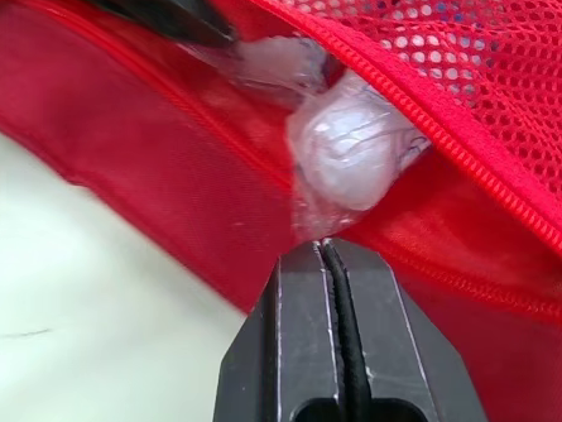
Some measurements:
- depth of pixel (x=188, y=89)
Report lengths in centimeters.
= 13.3
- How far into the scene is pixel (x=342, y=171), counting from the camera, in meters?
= 0.100
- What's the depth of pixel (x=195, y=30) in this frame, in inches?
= 4.7
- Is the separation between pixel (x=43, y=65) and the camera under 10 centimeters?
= No
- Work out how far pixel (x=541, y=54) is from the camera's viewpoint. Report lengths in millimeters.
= 124
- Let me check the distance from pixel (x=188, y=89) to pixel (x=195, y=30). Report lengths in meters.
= 0.018
